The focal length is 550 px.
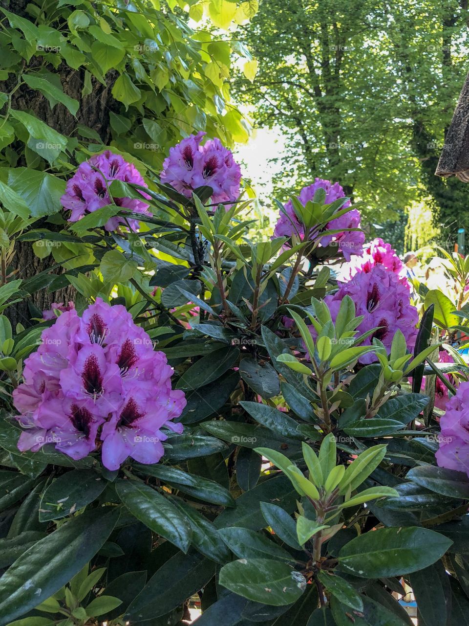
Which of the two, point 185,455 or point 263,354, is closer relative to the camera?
point 185,455

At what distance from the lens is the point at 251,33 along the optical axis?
37.1 ft

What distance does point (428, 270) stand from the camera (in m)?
1.40

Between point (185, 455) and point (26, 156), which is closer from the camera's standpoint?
point (185, 455)

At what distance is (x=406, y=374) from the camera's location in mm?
667

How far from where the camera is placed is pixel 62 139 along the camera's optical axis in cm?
139

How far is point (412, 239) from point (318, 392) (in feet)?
50.6

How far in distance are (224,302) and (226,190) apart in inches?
14.0

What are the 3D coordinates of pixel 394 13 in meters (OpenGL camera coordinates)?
(3.30, 6.17, -11.30)

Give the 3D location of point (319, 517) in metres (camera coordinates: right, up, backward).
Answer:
(0.07, -0.17, -0.47)

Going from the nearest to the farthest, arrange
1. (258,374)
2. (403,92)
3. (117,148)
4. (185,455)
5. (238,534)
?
(238,534), (185,455), (258,374), (117,148), (403,92)

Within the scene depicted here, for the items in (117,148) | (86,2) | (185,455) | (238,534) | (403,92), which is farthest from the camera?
(403,92)

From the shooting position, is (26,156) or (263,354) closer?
(263,354)

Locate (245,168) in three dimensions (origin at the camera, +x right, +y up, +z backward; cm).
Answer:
(20, 280, -1062)

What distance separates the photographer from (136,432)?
0.55 m

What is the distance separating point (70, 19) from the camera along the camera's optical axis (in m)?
1.45

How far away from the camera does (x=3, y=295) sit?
0.73 meters

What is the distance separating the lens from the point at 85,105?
74.3 inches

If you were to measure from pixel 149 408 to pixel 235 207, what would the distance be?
1.48ft

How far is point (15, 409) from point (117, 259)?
1.14ft

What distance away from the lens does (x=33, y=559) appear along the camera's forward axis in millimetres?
509

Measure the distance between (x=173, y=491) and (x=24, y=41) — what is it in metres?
1.34

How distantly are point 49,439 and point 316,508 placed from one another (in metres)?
0.27
